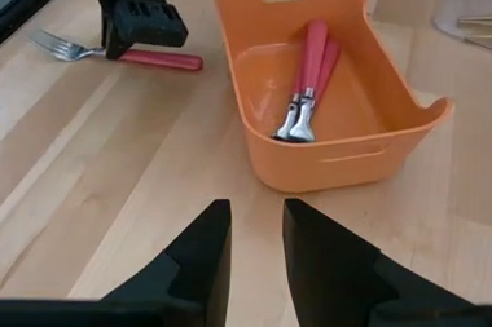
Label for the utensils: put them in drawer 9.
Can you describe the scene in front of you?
I see an orange container on a light tabletop, with some red-handled utensils inside it. To the left, a fork with a red handle lies on the table, partly behind a black object. My two black gripper fingers are at the bottom of the view.

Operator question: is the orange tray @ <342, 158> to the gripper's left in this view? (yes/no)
no

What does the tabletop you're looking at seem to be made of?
Wood, or something wood-look

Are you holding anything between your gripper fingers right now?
No, nothing

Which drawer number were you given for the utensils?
Drawer 9

